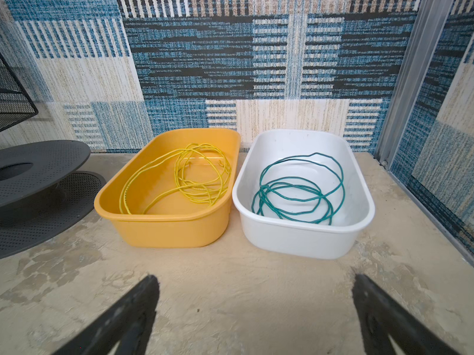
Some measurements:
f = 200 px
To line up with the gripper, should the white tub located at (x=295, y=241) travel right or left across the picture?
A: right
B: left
B
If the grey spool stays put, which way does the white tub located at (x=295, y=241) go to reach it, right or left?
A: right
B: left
B
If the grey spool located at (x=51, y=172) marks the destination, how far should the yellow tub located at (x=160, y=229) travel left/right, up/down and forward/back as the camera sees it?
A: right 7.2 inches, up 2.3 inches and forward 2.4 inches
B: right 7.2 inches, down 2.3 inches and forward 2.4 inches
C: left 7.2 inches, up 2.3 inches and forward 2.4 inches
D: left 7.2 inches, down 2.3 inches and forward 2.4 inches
C
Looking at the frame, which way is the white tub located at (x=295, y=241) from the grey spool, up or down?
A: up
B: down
B
